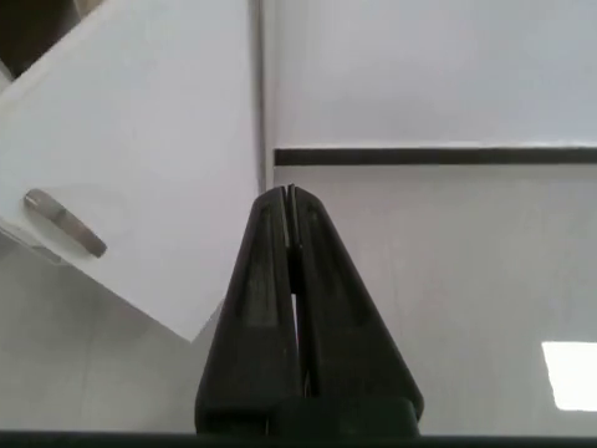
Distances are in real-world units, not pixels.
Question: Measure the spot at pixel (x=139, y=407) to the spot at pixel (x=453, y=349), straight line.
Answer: 73.4 cm

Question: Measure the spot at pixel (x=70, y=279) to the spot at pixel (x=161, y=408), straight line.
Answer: 40.5 cm

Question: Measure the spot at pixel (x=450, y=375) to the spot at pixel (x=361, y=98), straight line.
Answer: 65.6 cm

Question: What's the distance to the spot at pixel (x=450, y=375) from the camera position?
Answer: 95.1 cm

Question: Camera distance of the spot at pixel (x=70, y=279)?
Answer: 99.9 cm

